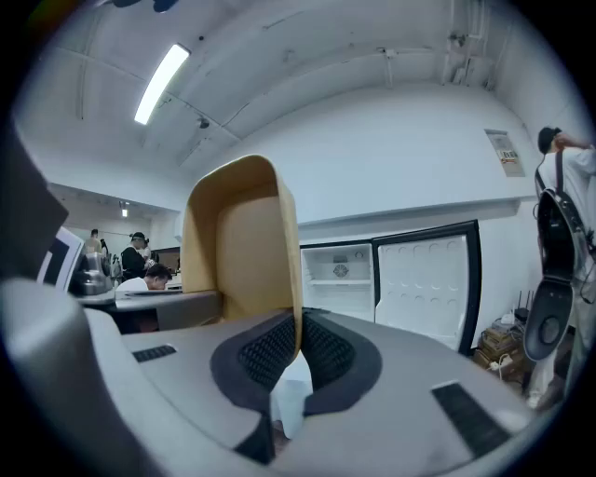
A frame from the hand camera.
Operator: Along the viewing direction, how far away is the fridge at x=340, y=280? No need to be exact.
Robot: Depth: 81 cm.
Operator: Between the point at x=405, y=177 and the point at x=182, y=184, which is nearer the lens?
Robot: The point at x=405, y=177 is closest.
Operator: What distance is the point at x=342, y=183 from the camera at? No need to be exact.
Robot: It's about 123 cm away.
